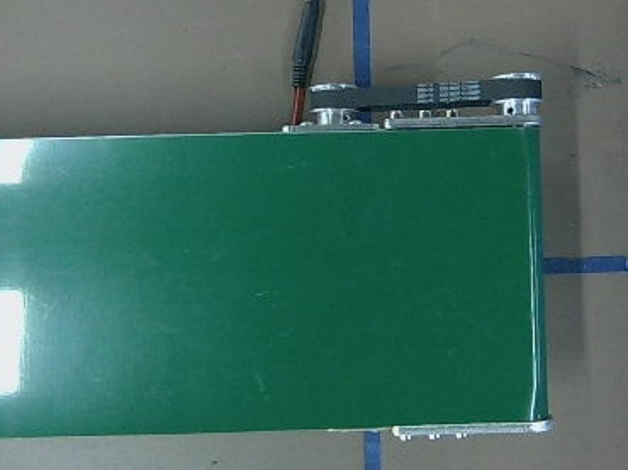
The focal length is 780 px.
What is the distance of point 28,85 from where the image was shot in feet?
1.56

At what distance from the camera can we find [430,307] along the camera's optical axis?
397 mm

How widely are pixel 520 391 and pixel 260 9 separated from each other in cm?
26.4

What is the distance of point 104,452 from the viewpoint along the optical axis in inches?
18.89

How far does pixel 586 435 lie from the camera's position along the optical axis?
46.0 centimetres

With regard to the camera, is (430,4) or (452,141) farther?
(430,4)

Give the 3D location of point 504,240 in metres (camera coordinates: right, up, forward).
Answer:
(0.097, -0.003, 0.394)

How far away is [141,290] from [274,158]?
0.310 feet

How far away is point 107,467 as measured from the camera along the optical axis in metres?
0.48

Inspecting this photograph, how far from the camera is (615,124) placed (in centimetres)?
45.4

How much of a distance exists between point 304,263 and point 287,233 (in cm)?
1.8

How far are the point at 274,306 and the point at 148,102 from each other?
15.5cm

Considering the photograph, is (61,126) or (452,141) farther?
(61,126)

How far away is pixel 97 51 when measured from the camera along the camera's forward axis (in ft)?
1.55

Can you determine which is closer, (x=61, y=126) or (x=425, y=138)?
(x=425, y=138)

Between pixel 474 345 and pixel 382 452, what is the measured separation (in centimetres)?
11.0

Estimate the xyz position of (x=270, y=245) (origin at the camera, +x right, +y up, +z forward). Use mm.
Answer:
(-22, -5, 403)

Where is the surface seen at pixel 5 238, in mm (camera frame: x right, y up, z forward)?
(-154, -1, 412)

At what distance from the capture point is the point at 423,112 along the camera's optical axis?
400 mm

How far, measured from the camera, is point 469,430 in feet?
1.31

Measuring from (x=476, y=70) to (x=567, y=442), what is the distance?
9.01 inches
